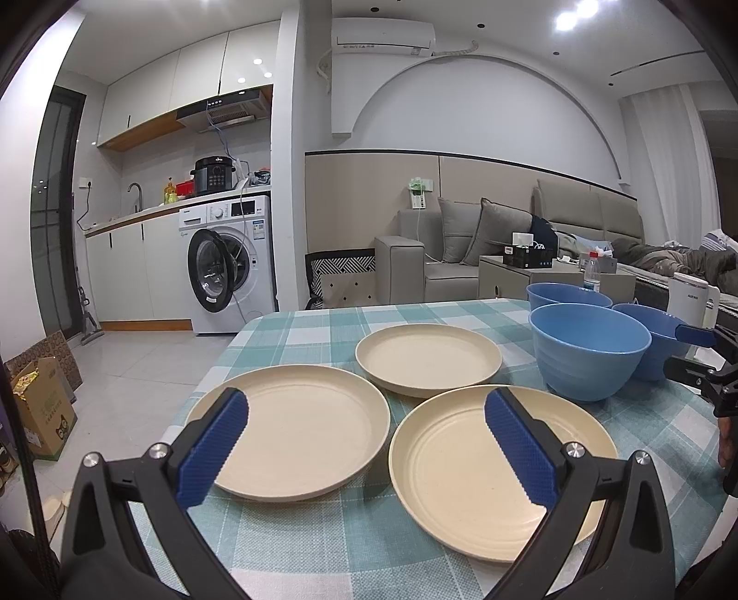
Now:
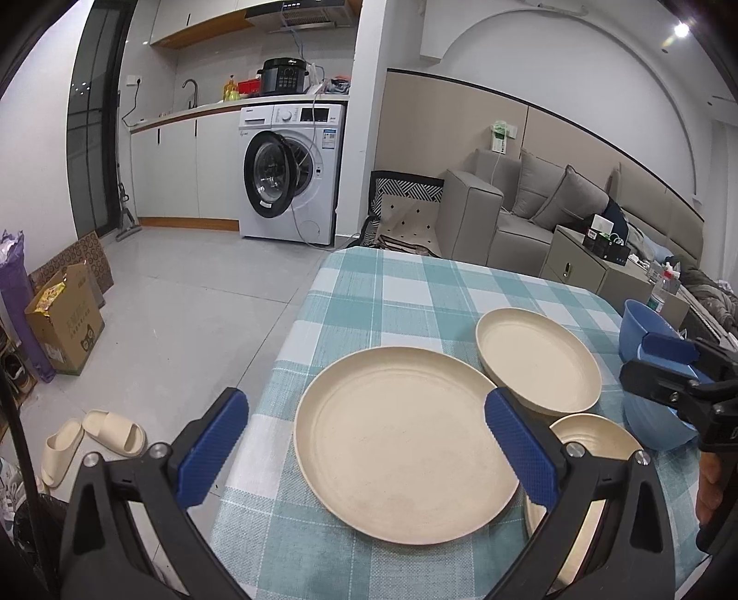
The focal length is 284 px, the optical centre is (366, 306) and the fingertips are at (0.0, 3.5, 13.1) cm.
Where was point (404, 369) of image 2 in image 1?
[288, 385]
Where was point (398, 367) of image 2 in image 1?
[283, 384]
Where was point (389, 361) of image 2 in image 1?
[274, 380]
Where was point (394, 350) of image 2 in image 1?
[278, 370]
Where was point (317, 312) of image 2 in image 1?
[228, 360]
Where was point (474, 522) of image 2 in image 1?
[336, 478]
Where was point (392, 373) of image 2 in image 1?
[278, 389]
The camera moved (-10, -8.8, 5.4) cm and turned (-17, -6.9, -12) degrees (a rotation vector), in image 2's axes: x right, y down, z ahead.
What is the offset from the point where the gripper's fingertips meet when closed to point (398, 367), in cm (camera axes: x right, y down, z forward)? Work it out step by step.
Match in image 1: (283, 384)
Lens distortion: small
Corrected for the turn = (283, 384) rotated by (17, 6.9, 12) degrees = (316, 283)
Parallax in y = 283 − 367 = -84 px
Pixels from centre = 283 − 306 = -23 px
Depth = (focal length × move down − pixels from centre × move ahead) ÷ parallax = (284 × (-8.8) − (-23) × 5.4) ÷ (-84) = (-2499.2 − (-124.2)) ÷ (-84) = -2375 ÷ (-84) = 28.3 cm
Right of the camera = (x − centre x) × depth ÷ focal length = (398 − 366) × 28.3 ÷ 284 = 3.2 cm
Down from the camera = (y − centre y) × depth ÷ focal length = (367 − 306) × 28.3 ÷ 284 = 6.1 cm
Offset = (right, down, depth) − fingertips = (3.2, 6.1, 28.3) − (0.0, 3.5, 13.1) = (3.2, 2.6, 15.2) cm
Between the fingers? no
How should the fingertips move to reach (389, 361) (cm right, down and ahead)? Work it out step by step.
Match in image 1: (274, 380)
Lens distortion: small
Corrected for the turn = (274, 380) rotated by (17, 6.9, 12) degrees = (308, 278)
Parallax in y = 278 − 361 = -83 px
Pixels from centre = 278 − 306 = -28 px
Depth = (focal length × move down − pixels from centre × move ahead) ÷ parallax = (284 × (-8.8) − (-28) × 5.4) ÷ (-83) = (-2499.2 − (-151.2)) ÷ (-83) = -2348 ÷ (-83) = 28.3 cm
Right of the camera = (x − centre x) × depth ÷ focal length = (389 − 366) × 28.3 ÷ 284 = 2.3 cm
Down from the camera = (y − centre y) × depth ÷ focal length = (361 − 306) × 28.3 ÷ 284 = 5.5 cm
Offset = (right, down, depth) − fingertips = (2.3, 5.5, 28.3) − (0.0, 3.5, 13.1) = (2.3, 2.0, 15.2) cm
Between the fingers? no
